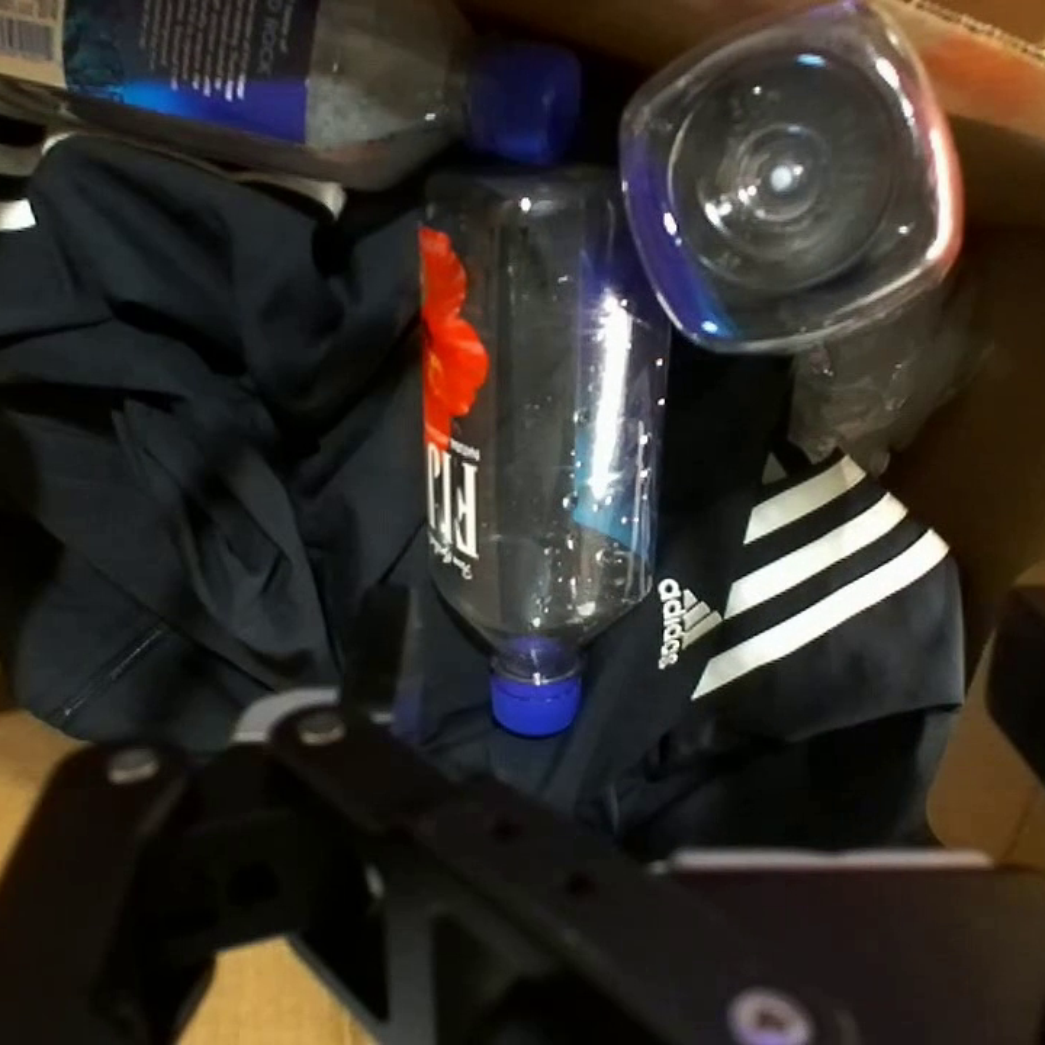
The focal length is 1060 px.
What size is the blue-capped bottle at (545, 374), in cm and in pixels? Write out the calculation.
Actual size ≈ 17.6 cm
Edges: (543, 173), (551, 734)
Size in the image = sqrt((551 - 543)^2 + (734 - 173)^2) = 561 px
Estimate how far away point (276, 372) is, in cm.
32.8
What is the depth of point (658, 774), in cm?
38.3
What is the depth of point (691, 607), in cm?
34.7
